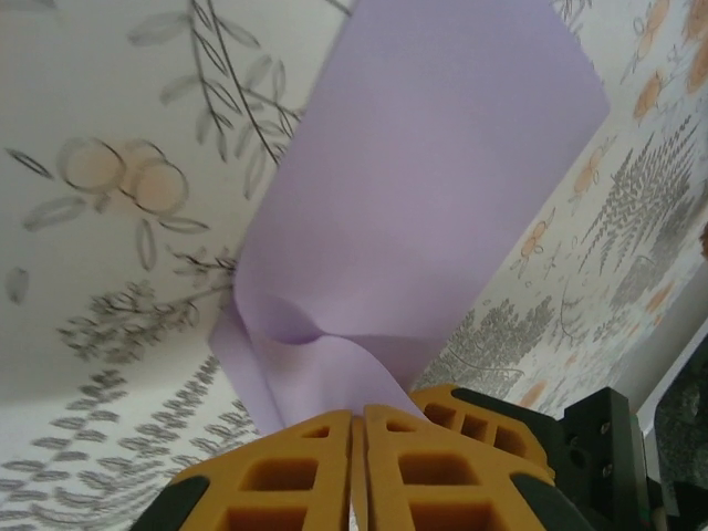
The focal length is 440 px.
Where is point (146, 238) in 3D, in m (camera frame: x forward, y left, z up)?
(0.075, 0.035, 0.005)

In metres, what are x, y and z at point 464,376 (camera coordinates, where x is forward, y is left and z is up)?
(0.208, -0.055, -0.053)

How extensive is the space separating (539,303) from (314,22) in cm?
19.3

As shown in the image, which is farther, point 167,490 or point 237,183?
point 237,183

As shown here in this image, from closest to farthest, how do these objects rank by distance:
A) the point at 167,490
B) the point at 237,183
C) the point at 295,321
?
the point at 167,490, the point at 237,183, the point at 295,321

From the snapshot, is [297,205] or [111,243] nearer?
[111,243]

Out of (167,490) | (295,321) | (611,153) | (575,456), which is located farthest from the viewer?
(611,153)

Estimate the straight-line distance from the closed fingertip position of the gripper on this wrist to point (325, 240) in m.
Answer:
0.04

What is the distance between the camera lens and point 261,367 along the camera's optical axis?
108mm

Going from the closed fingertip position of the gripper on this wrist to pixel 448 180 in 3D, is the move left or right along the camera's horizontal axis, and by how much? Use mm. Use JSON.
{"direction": "right", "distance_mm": 26}

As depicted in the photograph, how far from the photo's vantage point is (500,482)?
0.06 meters

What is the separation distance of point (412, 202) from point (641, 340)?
1.876 feet

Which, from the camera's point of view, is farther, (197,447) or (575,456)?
(575,456)

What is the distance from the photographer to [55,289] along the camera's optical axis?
7.0 centimetres

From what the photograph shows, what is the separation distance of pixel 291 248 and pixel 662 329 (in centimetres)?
72.0

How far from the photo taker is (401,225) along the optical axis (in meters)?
0.12

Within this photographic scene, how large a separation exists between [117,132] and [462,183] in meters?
0.09

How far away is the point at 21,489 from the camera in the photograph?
0.09 m

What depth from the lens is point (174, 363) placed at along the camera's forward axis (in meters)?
0.09

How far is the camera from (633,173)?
0.711ft

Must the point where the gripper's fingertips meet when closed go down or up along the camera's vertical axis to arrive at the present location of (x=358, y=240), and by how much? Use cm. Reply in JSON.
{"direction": "up", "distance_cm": 4.1}

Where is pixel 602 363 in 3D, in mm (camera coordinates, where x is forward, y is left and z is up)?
(451, -264, -102)

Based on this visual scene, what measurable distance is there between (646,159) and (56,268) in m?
0.26

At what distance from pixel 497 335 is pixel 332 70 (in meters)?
0.16

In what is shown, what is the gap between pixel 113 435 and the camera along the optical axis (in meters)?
0.09

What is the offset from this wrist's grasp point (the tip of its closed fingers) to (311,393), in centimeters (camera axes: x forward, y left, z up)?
(2.4, 1.2, 0.1)

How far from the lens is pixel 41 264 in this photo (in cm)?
6.7
